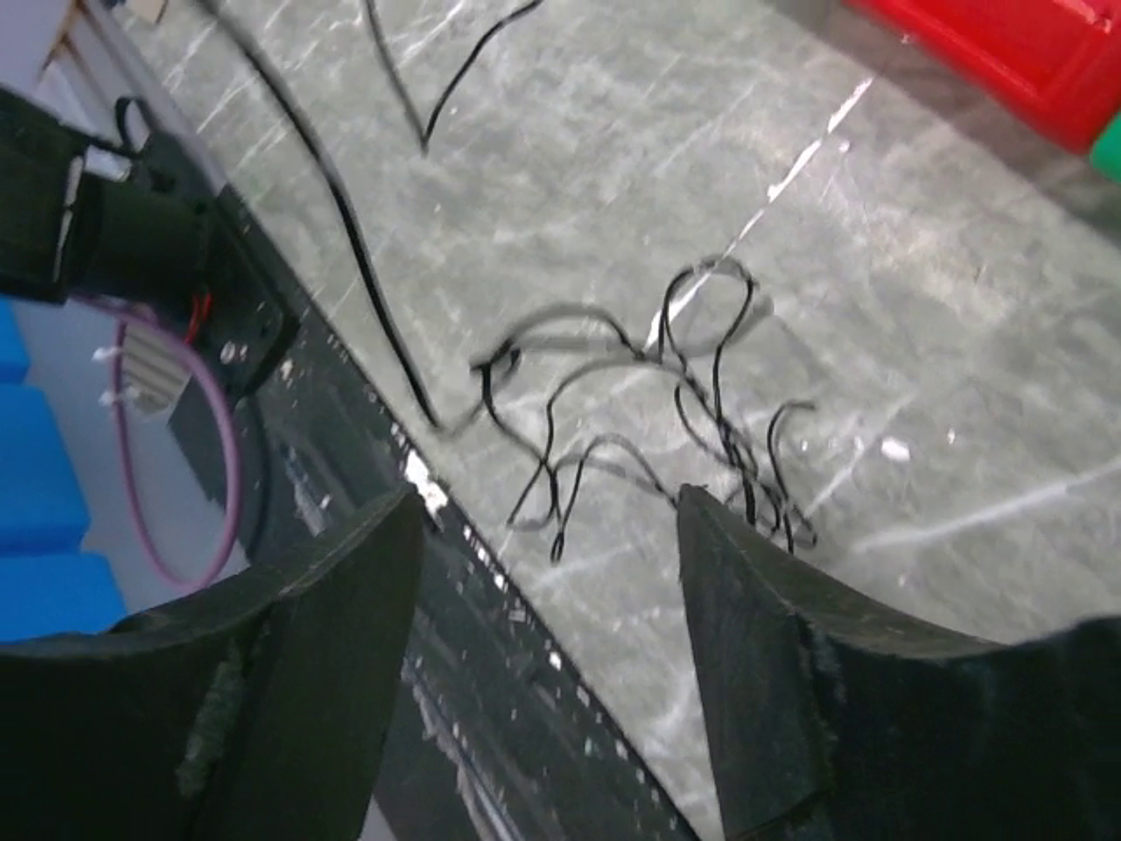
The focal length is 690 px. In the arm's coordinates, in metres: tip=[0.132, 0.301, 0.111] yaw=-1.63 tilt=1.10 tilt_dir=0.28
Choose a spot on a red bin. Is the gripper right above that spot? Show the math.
Red bin: pixel (1044, 56)
Spot straight below the gripper: (721, 502)
Gap right in the picture ≈ 0.097 m
Gap up in the picture ≈ 0.102 m
Picture right, in the arm's axes = (cos(yaw), sin(yaw)) = (cos(-1.63), sin(-1.63)) = (-0.059, -0.998)
Picture up, in the arm's axes = (-sin(yaw), cos(yaw)) = (0.998, -0.059)
Move = gap right × picture right + gap up × picture up = 0.097 × (-0.059, -0.998) + 0.102 × (0.998, -0.059) = (0.096, -0.103) m
New position = tip + move = (0.132, 0.301) + (0.096, -0.103) = (0.228, 0.198) m
Distance to move = √(0.096² + (-0.103)²) = 0.141 m
Lined up (within 0.02 m)? 0.141 ≥ 0.02, so no
